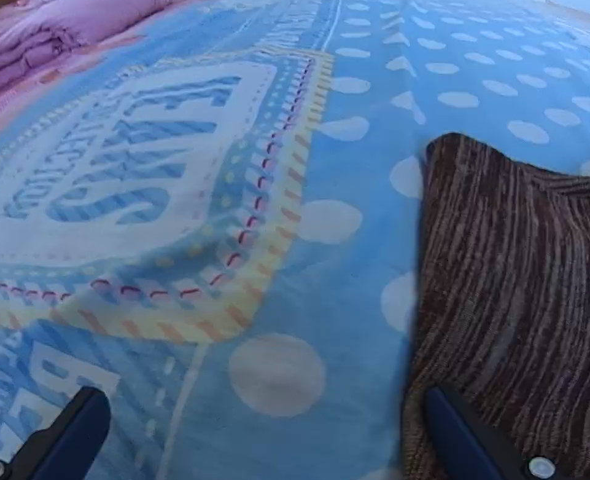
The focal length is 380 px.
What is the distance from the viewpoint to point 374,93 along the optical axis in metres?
0.241

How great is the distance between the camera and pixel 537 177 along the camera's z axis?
164 millimetres

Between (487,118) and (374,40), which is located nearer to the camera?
(487,118)

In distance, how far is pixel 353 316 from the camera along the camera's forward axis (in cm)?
12.2

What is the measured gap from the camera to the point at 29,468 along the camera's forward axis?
5.3 cm

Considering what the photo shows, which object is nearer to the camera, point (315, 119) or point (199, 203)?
point (199, 203)

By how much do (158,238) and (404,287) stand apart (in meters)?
0.107

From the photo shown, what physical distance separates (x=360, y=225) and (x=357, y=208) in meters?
0.011

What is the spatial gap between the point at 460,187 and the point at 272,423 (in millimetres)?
123

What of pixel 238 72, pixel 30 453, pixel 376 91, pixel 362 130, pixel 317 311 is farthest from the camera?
pixel 238 72

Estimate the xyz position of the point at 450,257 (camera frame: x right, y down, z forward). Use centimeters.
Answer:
(5.8, 0.6, 13.2)

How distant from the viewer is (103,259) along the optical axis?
0.154 meters

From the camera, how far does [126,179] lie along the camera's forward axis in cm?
20.3

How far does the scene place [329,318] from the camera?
0.123m

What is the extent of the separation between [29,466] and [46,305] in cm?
10.1

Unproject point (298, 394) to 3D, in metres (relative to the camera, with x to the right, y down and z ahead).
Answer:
(0.002, 0.046, 0.105)

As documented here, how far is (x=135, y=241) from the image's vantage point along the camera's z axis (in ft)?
0.531

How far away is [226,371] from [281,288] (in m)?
0.036

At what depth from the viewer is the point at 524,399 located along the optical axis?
9.1 cm

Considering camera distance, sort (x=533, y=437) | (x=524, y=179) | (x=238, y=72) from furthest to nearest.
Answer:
1. (x=238, y=72)
2. (x=524, y=179)
3. (x=533, y=437)

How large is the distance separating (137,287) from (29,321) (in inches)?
2.19

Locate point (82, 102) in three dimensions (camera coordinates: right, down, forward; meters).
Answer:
(-0.217, -0.152, 0.330)

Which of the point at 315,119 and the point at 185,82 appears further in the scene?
the point at 185,82
